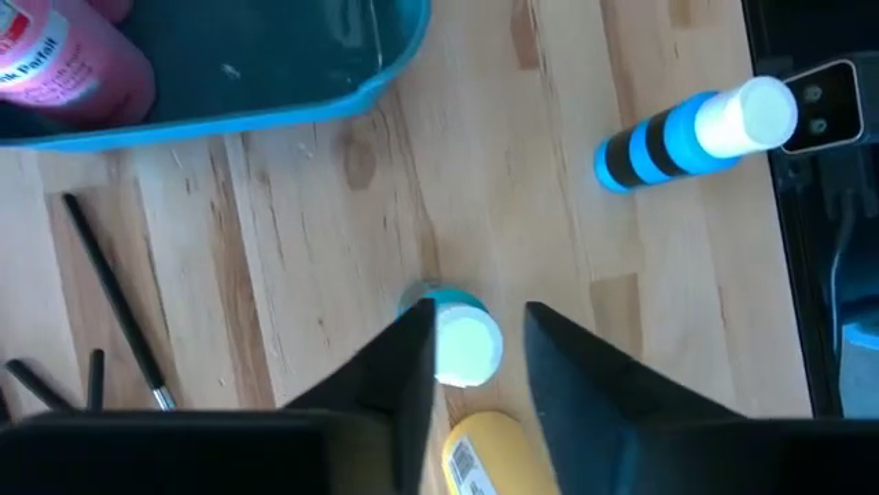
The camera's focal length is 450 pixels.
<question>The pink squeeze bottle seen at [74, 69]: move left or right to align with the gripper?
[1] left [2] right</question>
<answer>2</answer>
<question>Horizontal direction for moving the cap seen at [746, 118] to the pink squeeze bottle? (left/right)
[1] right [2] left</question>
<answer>2</answer>
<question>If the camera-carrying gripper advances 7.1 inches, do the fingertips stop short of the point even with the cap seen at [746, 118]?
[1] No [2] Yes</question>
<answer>1</answer>
